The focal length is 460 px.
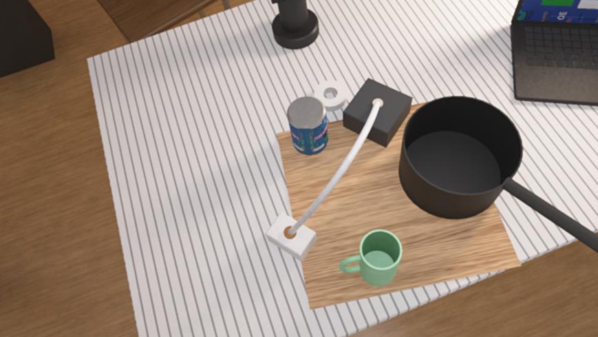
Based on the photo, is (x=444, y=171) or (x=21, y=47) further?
(x=21, y=47)

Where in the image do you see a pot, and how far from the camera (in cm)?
(471, 163), 88.9 cm

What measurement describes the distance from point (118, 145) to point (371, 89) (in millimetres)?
563

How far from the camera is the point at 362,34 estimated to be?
1.08 metres

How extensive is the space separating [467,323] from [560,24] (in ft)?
3.26

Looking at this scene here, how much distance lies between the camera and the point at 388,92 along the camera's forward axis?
924 mm

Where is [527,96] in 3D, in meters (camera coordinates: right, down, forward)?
(0.472, -0.149, 0.942)

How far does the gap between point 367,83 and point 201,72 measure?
1.305ft

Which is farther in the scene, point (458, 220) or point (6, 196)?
point (6, 196)

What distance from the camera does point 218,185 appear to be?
93.0cm

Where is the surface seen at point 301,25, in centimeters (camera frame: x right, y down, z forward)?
(0.6, -32.8, 104.7)

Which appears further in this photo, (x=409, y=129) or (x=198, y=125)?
(x=198, y=125)

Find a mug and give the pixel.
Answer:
[378,255]

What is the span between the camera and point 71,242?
1832mm

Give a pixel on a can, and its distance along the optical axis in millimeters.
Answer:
(307,125), 842 millimeters

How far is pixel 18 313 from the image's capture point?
5.635 feet

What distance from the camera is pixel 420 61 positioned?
1026mm

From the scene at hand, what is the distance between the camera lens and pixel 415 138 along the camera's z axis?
919mm

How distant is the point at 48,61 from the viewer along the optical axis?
2.32m

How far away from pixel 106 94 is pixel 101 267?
945 mm
